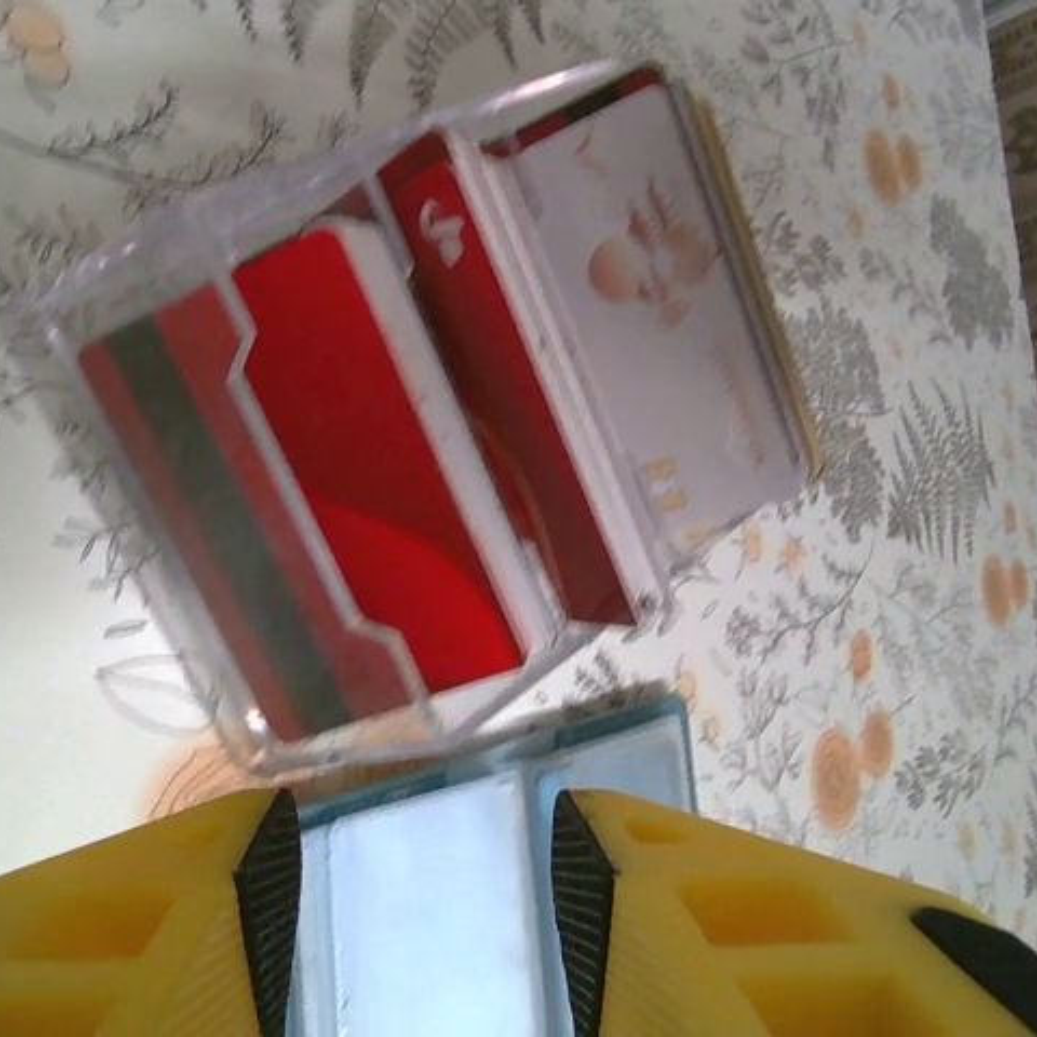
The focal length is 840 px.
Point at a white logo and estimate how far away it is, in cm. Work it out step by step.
Pixel: (443, 232)
Endpoints: (426, 204), (461, 253)
Apparent size = sqrt((461 - 426)^2 + (253 - 204)^2) = 60 px
Physical size ≈ 1.0 cm
Distance from the camera = focal length * physical size / apparent size = 840 * 1.0 / 60 = 14.0 cm
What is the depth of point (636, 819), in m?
0.080
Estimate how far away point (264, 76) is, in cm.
19.5
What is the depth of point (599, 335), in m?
0.173
